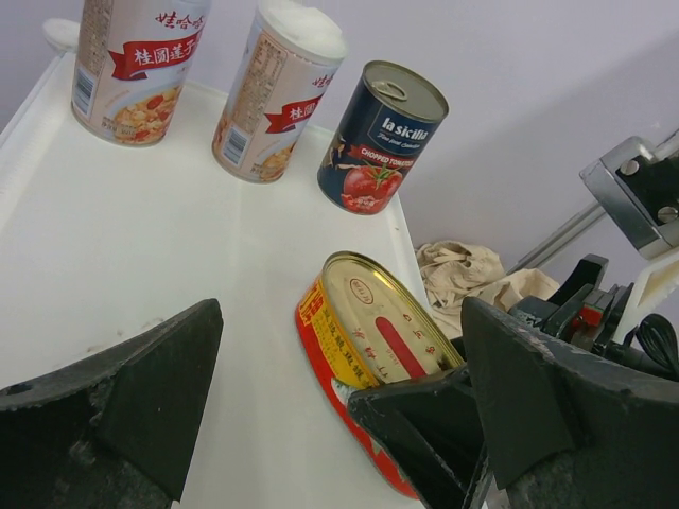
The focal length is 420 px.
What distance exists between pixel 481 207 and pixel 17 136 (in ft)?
2.30

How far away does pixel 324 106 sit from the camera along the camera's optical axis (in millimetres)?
559

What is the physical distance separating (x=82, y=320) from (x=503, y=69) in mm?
573

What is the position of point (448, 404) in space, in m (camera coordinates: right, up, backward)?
(0.042, -0.062, -0.169)

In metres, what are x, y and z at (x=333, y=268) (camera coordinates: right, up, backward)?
(-0.008, -0.009, -0.259)

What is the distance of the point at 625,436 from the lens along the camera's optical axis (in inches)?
2.43

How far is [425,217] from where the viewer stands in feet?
2.55

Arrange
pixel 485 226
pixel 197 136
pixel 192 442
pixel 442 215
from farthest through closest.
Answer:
pixel 485 226 → pixel 442 215 → pixel 197 136 → pixel 192 442

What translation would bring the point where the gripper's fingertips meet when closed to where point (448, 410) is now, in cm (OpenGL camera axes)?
(4.4, -4.5, -1.9)

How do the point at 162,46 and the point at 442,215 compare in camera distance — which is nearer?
the point at 162,46

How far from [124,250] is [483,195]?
0.65 metres

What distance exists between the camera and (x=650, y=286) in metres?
0.16

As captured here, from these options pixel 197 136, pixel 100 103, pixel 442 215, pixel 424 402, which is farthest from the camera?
pixel 442 215

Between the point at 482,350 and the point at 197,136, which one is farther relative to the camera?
the point at 197,136

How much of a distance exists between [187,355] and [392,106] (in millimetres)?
243

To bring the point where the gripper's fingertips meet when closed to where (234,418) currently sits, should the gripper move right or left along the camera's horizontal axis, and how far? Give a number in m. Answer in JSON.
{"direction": "left", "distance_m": 0.056}

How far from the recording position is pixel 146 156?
0.30m

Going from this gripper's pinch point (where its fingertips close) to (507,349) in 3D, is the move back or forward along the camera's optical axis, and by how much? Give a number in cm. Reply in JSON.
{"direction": "back", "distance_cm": 4.3}

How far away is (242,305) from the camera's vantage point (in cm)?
26.1

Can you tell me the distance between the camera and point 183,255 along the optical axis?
0.862ft

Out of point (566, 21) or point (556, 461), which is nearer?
point (556, 461)

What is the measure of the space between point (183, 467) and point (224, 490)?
9.4 cm

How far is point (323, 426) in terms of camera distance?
23.5 cm

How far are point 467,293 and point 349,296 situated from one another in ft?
1.98

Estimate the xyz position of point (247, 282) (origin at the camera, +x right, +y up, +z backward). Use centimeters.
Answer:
(-6.5, -1.9, -27.4)

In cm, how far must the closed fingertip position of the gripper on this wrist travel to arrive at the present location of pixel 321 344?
9.8

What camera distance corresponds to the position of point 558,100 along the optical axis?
61.7cm
